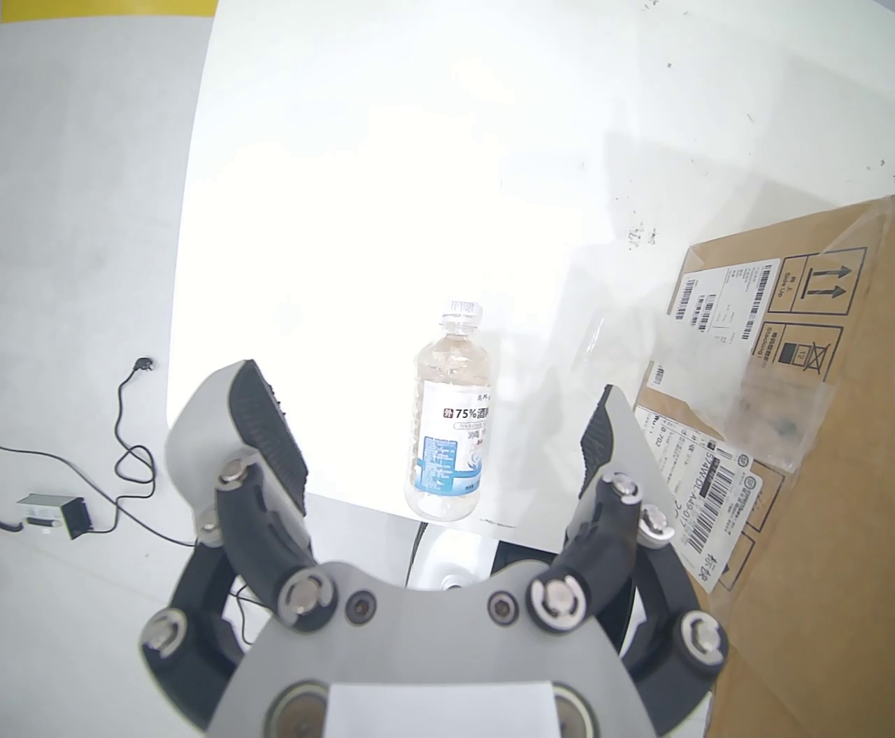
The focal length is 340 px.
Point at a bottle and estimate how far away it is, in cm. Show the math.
Location: (452, 400)
Opposite edges: (441, 520), (459, 301)
Size in the image = √((459 − 441)² + (520 − 301)²) = 220 px
Physical size ≈ 17.8 cm
Distance from the camera = focal length × physical size / size in the image = 340 × 17.8 / 220 = 27.5 cm
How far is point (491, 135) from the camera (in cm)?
27.5
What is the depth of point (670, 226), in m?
0.279
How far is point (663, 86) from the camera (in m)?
0.258
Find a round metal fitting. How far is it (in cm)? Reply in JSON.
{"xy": [501, 603], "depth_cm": 5.7}
